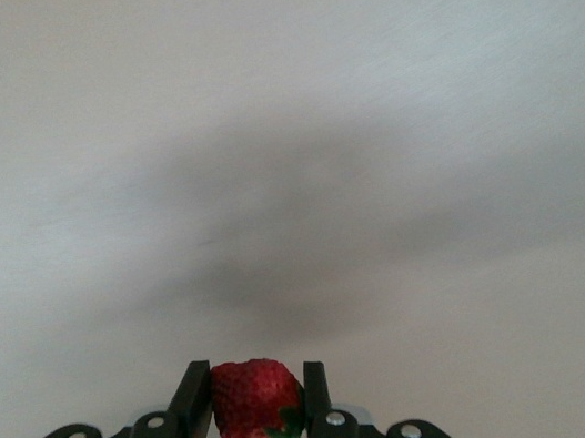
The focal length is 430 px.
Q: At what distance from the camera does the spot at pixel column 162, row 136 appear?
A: Roughly 10.0 inches
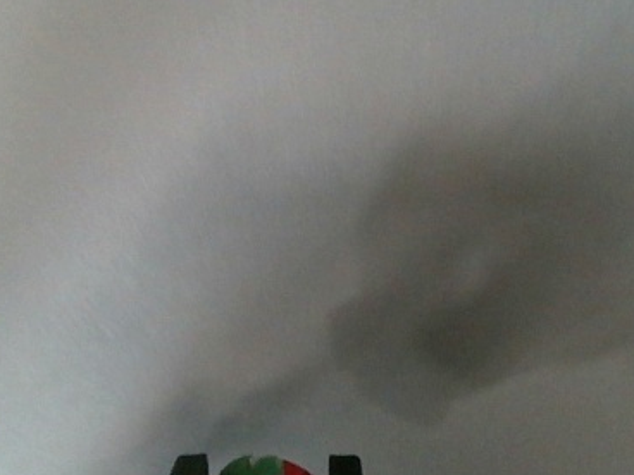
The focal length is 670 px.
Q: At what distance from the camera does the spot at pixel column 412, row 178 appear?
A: Roughly 6.7 inches
